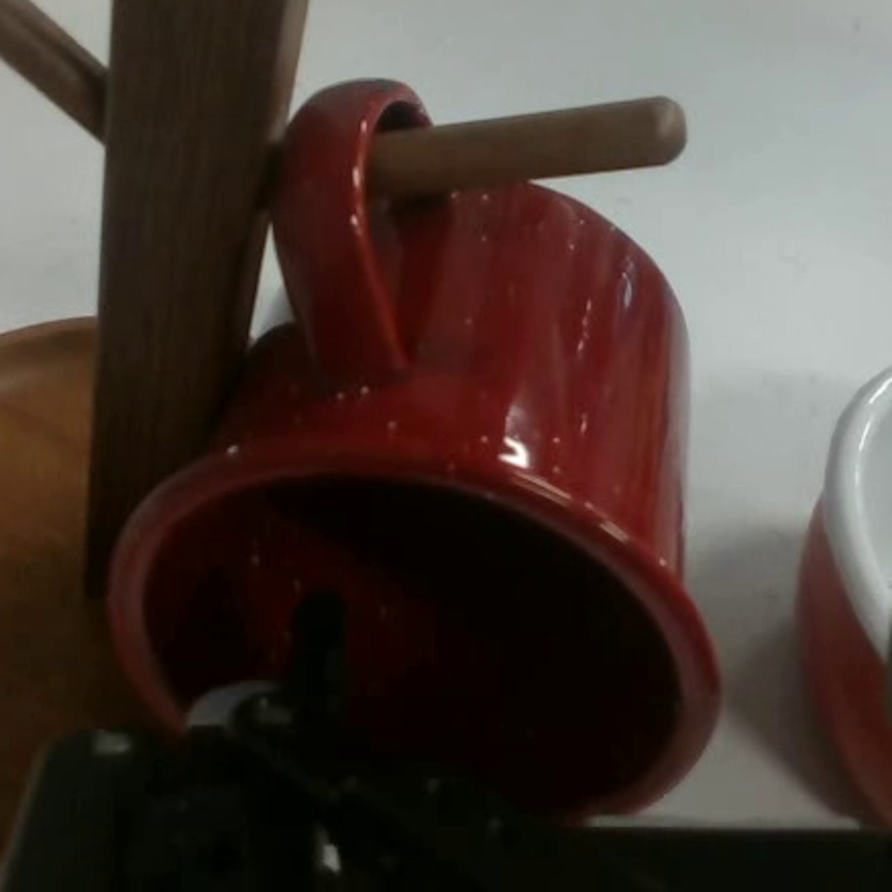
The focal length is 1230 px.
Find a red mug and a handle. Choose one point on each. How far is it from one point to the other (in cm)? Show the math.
Red mug: pixel (451, 449), depth ≈ 18.5 cm
Handle: pixel (337, 292), depth ≈ 19.0 cm
Difference across the image ≈ 3.0 cm
Depth difference = 19.0 − 18.5 = 0.5 cm
Total distance = √(difference across the image² + depth difference²) = √(3.0² + 0.5²) = 3.0 cm
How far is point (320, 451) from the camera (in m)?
0.188
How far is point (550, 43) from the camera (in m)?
0.525
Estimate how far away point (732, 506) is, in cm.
37.6
